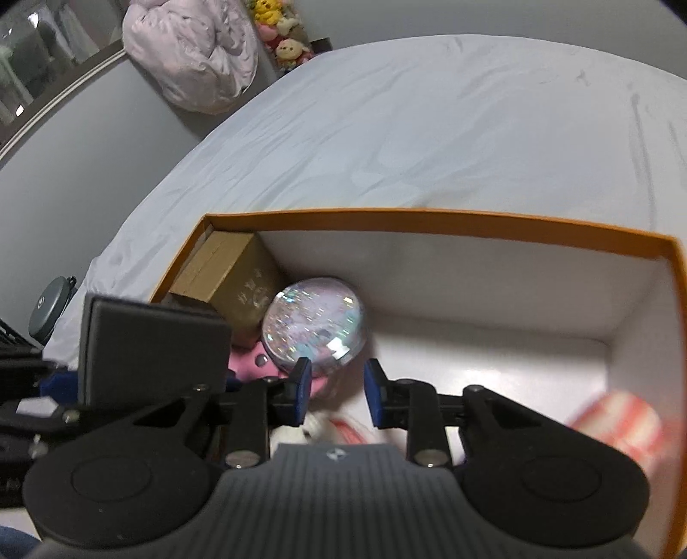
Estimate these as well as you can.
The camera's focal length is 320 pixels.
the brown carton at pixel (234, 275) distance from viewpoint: 18 centimetres
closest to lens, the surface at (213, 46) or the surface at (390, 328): The surface at (390, 328)
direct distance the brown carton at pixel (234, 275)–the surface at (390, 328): 11 centimetres
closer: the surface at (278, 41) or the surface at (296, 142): The surface at (296, 142)
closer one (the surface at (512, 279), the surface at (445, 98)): The surface at (512, 279)
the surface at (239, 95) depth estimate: 124 centimetres
